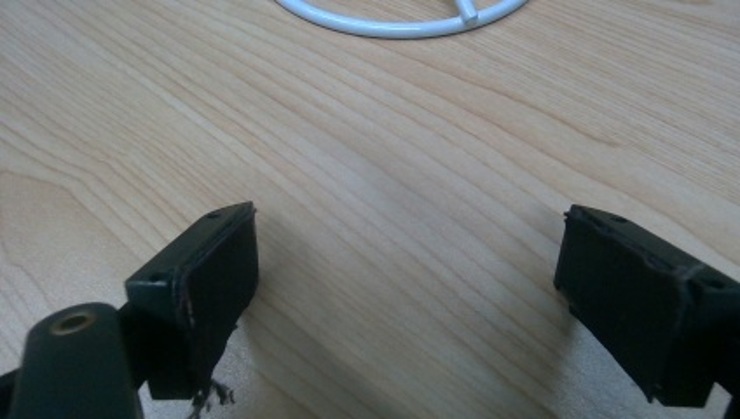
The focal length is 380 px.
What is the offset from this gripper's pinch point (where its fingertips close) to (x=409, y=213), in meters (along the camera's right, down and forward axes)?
(0.003, -0.005, 0.004)

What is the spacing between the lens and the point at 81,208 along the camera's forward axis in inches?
4.74

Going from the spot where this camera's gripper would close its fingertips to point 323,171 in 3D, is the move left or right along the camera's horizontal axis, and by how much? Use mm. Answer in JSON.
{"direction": "left", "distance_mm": 24}

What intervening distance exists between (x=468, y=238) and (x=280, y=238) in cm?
5.6

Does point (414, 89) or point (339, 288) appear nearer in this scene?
point (339, 288)

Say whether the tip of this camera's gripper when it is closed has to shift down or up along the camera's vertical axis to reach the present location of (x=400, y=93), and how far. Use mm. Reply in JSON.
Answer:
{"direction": "up", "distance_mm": 48}

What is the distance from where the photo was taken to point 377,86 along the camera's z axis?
13.9cm

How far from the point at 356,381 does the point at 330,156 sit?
6.9cm

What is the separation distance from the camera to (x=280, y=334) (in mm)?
102

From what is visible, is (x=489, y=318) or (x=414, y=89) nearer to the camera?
(x=489, y=318)

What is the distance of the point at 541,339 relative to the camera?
100mm

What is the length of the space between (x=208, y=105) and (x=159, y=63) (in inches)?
1.26

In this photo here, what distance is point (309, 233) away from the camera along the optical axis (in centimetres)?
11.5

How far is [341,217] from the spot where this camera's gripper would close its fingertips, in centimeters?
1.8

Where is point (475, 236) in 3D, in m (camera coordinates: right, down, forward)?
(0.032, 0.008, 0.113)

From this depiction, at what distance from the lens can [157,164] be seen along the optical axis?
127 millimetres

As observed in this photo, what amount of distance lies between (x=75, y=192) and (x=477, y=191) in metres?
0.130

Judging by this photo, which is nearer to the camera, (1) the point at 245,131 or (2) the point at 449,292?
(2) the point at 449,292

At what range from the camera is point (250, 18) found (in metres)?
0.158

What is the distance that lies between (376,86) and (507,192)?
0.060 metres

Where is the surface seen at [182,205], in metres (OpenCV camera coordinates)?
(-0.059, -0.001, 0.120)

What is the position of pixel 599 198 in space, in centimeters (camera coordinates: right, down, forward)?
(7.1, -0.3, 11.7)

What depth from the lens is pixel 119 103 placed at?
138 millimetres

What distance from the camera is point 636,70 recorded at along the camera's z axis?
14.0 cm
